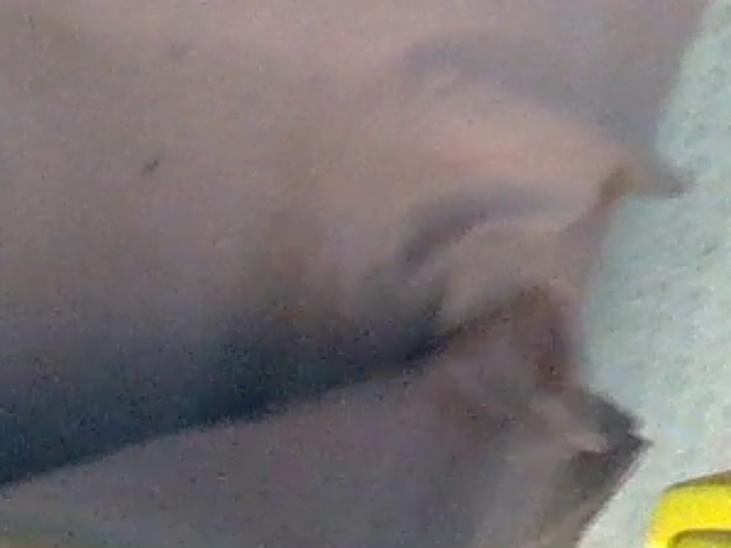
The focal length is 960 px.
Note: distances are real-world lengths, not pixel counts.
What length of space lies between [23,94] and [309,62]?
0.058 m

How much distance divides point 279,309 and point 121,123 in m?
0.055

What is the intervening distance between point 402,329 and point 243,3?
87 millimetres

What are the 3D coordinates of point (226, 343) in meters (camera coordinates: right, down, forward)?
(-0.027, 0.013, 0.182)

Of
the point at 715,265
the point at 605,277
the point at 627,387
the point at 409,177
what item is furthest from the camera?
the point at 715,265

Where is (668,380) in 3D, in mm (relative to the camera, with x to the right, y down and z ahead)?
(100, 36, 332)

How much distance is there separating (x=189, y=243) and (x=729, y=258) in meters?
0.229

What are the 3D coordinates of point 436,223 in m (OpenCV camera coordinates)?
(0.015, -0.011, 0.219)

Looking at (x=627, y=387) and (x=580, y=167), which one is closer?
(x=580, y=167)

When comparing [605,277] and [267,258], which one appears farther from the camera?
[605,277]

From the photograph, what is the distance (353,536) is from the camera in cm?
15.7

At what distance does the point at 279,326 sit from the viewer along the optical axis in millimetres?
192

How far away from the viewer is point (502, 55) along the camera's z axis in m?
0.220

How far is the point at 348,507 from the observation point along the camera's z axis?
0.533 ft

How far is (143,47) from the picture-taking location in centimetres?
15.1

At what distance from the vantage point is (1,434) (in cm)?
15.1

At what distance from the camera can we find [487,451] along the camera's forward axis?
0.202 m

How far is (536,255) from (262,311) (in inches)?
3.60

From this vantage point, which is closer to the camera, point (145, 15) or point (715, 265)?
point (145, 15)

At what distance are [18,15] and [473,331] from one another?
13.6cm

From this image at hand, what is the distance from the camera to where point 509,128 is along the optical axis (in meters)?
0.229

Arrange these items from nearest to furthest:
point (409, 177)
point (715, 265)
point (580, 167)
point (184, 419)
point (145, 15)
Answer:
point (145, 15) < point (184, 419) < point (409, 177) < point (580, 167) < point (715, 265)

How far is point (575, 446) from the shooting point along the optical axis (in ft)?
0.725
